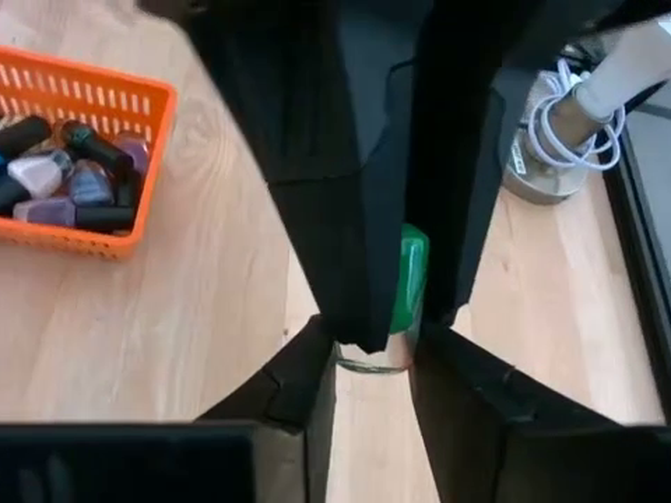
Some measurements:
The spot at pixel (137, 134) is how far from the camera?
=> Approximately 30.0cm.
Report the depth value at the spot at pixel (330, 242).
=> Estimated at 7.4cm.
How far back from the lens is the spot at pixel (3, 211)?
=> Approximately 25.0cm.
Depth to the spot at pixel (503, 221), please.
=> The camera is 37.9cm from the spot at pixel (503, 221).
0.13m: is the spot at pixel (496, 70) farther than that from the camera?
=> nope
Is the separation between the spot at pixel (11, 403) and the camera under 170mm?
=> nope
